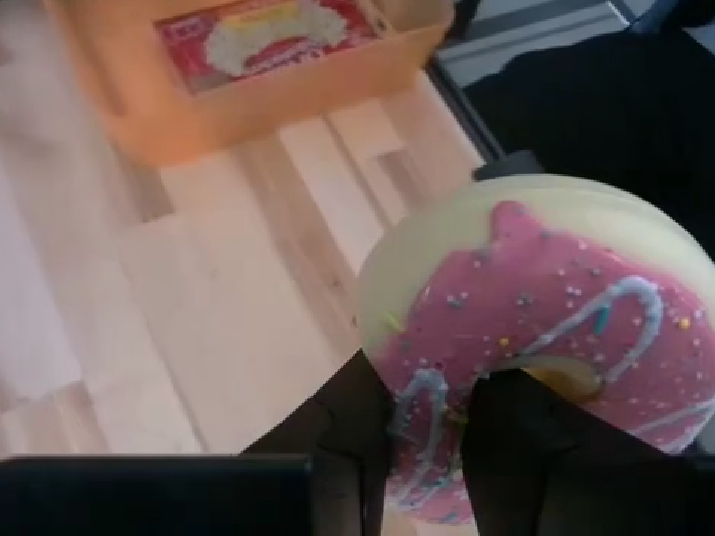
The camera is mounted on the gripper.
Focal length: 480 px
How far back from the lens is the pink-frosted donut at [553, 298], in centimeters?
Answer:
About 7.2 cm.
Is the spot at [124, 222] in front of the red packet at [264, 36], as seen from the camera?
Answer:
Yes.
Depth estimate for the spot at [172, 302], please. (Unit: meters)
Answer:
About 0.313 m.
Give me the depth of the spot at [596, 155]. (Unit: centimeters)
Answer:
About 67.2 cm.
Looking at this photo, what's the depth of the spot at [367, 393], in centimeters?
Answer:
About 7.5 cm.
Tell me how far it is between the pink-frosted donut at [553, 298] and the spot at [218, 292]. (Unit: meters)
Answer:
About 0.276 m.
